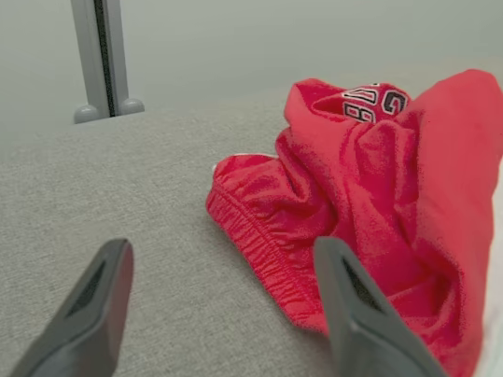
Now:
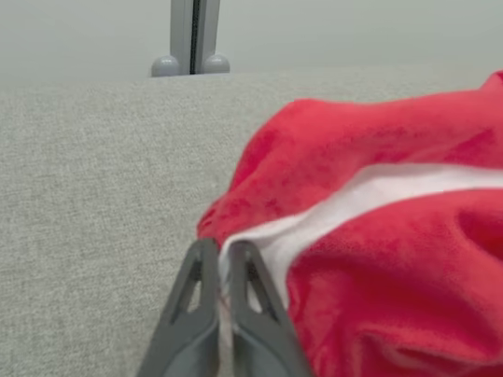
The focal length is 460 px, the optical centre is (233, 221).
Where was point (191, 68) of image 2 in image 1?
[111, 111]
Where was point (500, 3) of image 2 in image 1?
[375, 20]
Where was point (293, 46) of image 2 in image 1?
[198, 82]
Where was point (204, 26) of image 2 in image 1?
[115, 76]
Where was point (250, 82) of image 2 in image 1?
[131, 120]
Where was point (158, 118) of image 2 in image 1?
[52, 159]
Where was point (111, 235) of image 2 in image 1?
[8, 243]
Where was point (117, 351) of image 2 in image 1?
[9, 312]
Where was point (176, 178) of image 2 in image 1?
[60, 199]
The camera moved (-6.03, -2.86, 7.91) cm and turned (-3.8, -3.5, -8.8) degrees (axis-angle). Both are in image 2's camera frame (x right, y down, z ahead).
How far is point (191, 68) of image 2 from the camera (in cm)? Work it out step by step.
In image 1: (111, 111)
Lens distortion: small
Corrected for the turn = (111, 111) rotated by (3.8, 3.5, 8.8) degrees = (159, 64)
Shift in x = 159 - 191 = -32 px
Pixels from centre = 159 - 233 = -74 px
Depth = (focal length * move right - pixels from centre * move ahead) / shift = (460 * (-6.03) - (-74) * 7.91) / (-32) = (-2773.8 - (-585.34)) / (-32) = -2188.46 / (-32) = 68.4 cm
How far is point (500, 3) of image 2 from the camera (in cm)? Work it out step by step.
In image 1: (375, 20)
Lens distortion: too large to triangulate
Estimated depth ≈ 74.1 cm
